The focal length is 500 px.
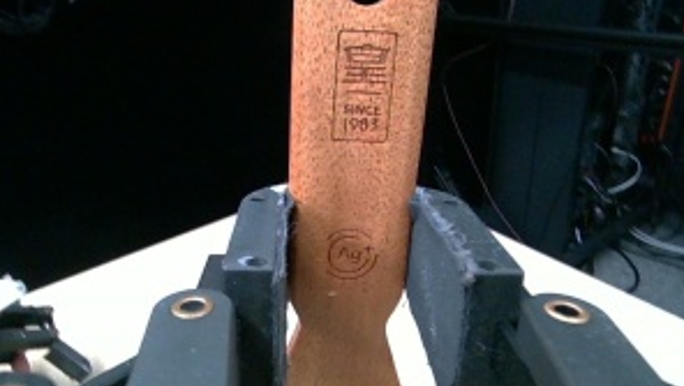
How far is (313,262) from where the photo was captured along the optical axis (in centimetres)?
10.3

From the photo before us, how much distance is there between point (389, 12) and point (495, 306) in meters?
0.052

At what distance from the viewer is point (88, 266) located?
3.704 ft

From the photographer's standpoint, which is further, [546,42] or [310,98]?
[546,42]

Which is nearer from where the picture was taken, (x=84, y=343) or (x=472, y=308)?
(x=472, y=308)

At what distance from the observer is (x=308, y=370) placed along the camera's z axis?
10.9 centimetres

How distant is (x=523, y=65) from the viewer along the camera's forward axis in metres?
1.393

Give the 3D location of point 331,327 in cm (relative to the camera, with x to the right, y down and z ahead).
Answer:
(-0.2, 2.8, 10.6)

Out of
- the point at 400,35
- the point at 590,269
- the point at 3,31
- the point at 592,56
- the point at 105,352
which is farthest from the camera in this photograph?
the point at 590,269

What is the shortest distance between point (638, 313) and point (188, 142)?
97.7 centimetres

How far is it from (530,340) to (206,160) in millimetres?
1217

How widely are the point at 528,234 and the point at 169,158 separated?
1.078m

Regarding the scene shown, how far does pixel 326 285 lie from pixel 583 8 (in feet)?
4.468

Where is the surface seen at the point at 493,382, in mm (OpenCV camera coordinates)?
(23, 29, 80)

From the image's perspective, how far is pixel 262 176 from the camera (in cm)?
134.4

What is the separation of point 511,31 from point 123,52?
3.040 ft

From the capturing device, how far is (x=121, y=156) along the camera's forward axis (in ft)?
3.588

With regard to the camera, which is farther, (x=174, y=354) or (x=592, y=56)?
(x=592, y=56)

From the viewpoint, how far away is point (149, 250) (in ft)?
2.004

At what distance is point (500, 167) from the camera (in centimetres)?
155.6

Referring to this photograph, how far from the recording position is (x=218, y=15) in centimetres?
112.3

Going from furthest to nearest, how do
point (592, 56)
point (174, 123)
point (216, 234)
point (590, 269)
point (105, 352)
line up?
point (590, 269)
point (592, 56)
point (174, 123)
point (216, 234)
point (105, 352)

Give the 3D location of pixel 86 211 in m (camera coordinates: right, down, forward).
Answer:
(-0.576, 0.042, 1.085)
